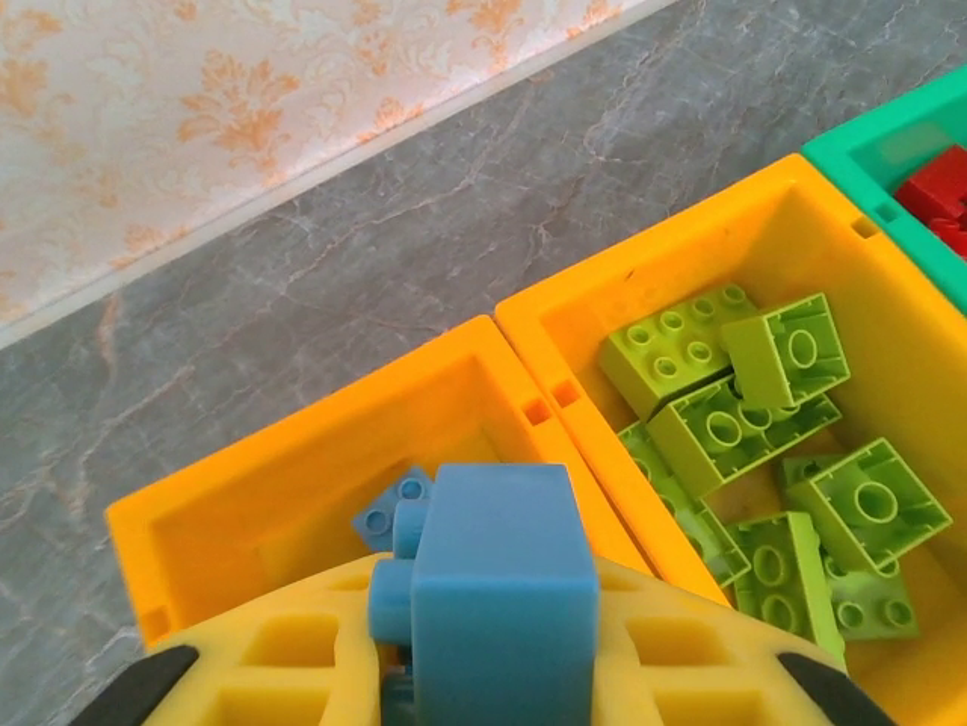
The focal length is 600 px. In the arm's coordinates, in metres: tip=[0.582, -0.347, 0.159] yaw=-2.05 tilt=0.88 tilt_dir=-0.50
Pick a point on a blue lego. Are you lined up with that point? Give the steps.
Blue lego: at (502, 596)
Going straight down, the gripper lands at: (483, 584)
Gap right in the picture ~ 0.002 m
Gap up in the picture ~ -0.004 m
Picture right, in the arm's axes = (cos(yaw), sin(yaw)) = (cos(-2.05), sin(-2.05)) = (-0.461, -0.887)
Picture up, in the arm's axes = (-sin(yaw), cos(yaw)) = (0.887, -0.461)
Move = gap right * picture right + gap up * picture up = 0.002 * (-0.461, -0.887) + (-0.004) * (0.887, -0.461) = (-0.004, 0.000) m
New position = tip + move = (0.582, -0.347) + (-0.004, 0.000) = (0.578, -0.347) m
Distance to move = sqrt((-0.004)**2 + 0.000**2) = 0.004 m
Lined up (within 0.02 m)? 0.004 < 0.02, so yes
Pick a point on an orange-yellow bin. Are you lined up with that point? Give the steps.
Orange-yellow bin: at (250, 521)
Going straight down, the gripper lands at: (483, 584)
Gap right in the picture ~ -0.076 m
Gap up in the picture ~ 0.027 m
Picture right, in the arm's axes = (cos(yaw), sin(yaw)) = (cos(-2.05), sin(-2.05)) = (-0.461, -0.887)
Picture up, in the arm's axes = (-sin(yaw), cos(yaw)) = (0.887, -0.461)
Move = gap right * picture right + gap up * picture up = -0.076 * (-0.461, -0.887) + 0.027 * (0.887, -0.461) = (0.059, 0.055) m
New position = tip + move = (0.582, -0.347) + (0.059, 0.055) = (0.641, -0.292) m
Distance to move = sqrt(0.059**2 + 0.055**2) = 0.081 m
Lined up (within 0.02 m)? 0.081 >= 0.02, so no
